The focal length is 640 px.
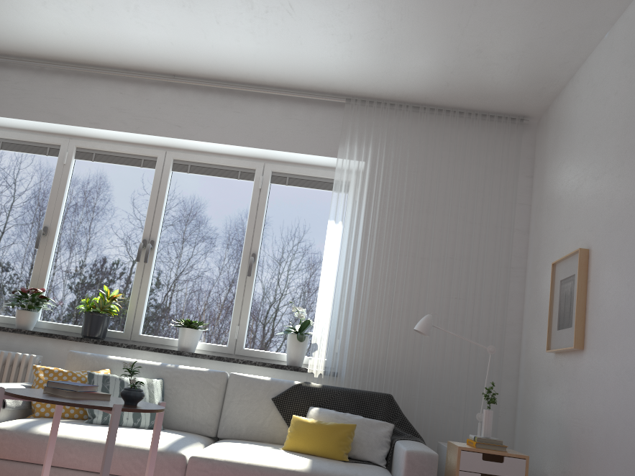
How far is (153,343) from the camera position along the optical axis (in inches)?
180

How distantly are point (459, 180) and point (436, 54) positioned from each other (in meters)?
0.94

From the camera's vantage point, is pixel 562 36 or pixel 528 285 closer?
pixel 562 36

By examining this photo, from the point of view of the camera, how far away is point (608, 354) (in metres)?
2.90

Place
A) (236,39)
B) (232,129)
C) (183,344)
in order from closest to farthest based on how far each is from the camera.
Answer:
(236,39)
(183,344)
(232,129)

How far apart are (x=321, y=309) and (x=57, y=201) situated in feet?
7.18

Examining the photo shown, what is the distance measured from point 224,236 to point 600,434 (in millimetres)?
2894

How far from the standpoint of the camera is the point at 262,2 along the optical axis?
365 centimetres

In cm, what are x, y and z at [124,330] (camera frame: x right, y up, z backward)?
(-139, -67, -460)

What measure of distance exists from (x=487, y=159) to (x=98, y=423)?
10.0ft

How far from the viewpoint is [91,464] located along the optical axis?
3099 millimetres

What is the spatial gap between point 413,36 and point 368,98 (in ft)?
2.90

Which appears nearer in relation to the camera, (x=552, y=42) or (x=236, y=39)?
(x=552, y=42)

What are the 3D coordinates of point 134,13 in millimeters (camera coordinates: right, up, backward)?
(-1125, 1378, -3959)

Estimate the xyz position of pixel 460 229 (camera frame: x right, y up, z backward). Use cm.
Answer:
(99, 6, -441)

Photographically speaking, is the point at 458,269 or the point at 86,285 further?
the point at 86,285

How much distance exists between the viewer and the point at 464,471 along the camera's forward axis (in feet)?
11.0

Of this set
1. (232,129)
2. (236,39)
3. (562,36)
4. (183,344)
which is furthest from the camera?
(232,129)

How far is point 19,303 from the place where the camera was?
15.4 ft

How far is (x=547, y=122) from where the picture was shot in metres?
4.39

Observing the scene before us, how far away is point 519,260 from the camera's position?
14.5ft

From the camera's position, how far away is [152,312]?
15.3 ft

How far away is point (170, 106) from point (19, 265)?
1630 millimetres
